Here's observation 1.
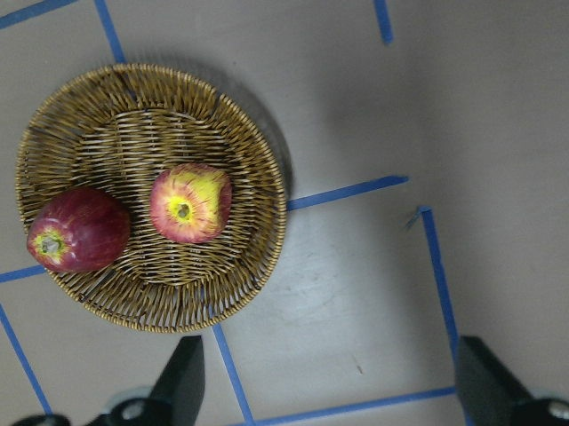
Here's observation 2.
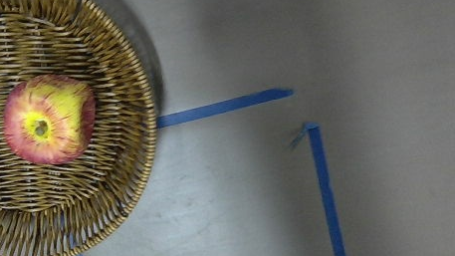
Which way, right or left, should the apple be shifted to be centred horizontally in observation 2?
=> right
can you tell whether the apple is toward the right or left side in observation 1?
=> left
